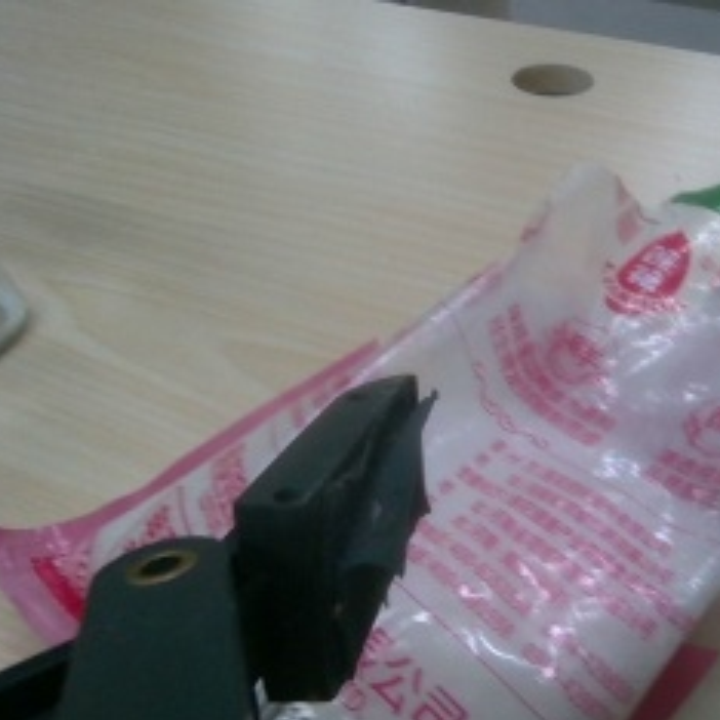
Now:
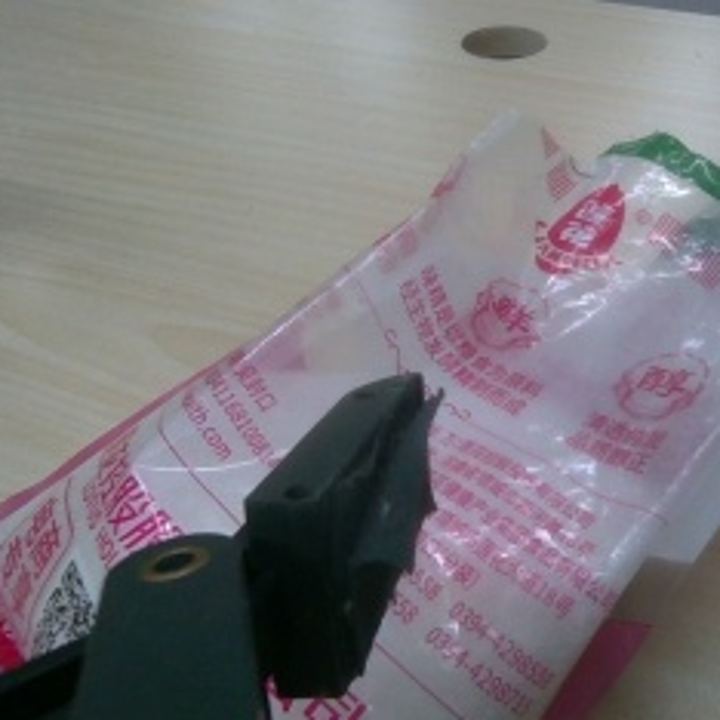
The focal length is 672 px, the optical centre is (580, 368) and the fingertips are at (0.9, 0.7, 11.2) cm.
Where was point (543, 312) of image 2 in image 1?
[612, 350]
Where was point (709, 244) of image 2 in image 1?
out of view
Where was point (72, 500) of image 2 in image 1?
[187, 508]
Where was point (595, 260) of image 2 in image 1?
[662, 302]
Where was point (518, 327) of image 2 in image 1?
[589, 363]
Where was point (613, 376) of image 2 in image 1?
[681, 414]
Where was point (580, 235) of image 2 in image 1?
[647, 278]
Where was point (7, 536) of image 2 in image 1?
[119, 539]
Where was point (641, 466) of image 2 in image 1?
[714, 501]
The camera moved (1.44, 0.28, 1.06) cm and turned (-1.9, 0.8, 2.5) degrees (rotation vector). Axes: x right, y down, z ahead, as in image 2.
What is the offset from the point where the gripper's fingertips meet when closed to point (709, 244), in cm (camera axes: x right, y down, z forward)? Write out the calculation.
Match in image 1: out of view, so can't triangulate
Depth by eye ≈ 15.3 cm
Right of the camera = (x - centre x) * depth / focal length = (709 - 580) * 15.3 / 672 = 2.9 cm
Down from the camera = (y - centre y) * depth / focal length = (244 - 368) * 15.3 / 672 = -2.8 cm
From the fingertips = (right, down, depth) - fingertips = (2.9, -2.8, 15.3) - (0.9, 0.7, 11.2) = (2.0, -3.5, 4.1) cm
Would closing now pinch that exact spot? no
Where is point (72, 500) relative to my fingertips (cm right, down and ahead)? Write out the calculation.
Match in image 1: (187, 508)
Lens distortion: small
With the camera's turn undone = (187, 508) rotated by (1.9, -0.8, -2.5) degrees = (183, 503)
Parallax in x = 183 - 72 = 111 px
Pixels from centre = 183 - 580 = -397 px
Depth = (focal length * move right - pixels from centre * move ahead) / parallax = (672 * 1.44 - (-397) * 1.06) / 111 = (967.68 - (-420.82)) / 111 = 1388.5 / 111 = 12.5 cm
Right of the camera ≈ -9.6 cm
Down from the camera ≈ 2.5 cm
From the fingertips = (right, down, depth) - fingertips = (-9.6, 2.5, 12.5) - (0.9, 0.7, 11.2) = (-10.5, 1.8, 1.3) cm
Would closing now pinch that exact spot? no
